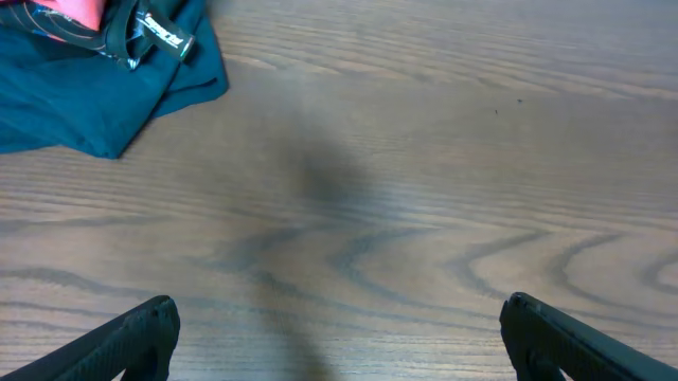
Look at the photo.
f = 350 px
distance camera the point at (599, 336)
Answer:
70 mm
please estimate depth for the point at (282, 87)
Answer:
379 mm
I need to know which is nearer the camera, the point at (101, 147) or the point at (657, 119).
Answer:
the point at (101, 147)
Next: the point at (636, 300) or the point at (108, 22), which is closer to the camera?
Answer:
the point at (108, 22)
